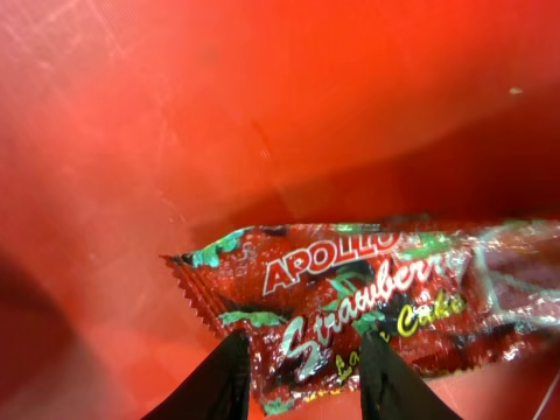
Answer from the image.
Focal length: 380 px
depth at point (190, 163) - 3.4 in
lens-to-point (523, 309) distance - 3.5 in
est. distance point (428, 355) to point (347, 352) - 0.8 in
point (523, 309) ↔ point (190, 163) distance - 3.4 in
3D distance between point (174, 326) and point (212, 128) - 2.0 in
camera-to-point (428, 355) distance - 3.5 in
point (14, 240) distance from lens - 3.7 in
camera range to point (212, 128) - 3.4 in
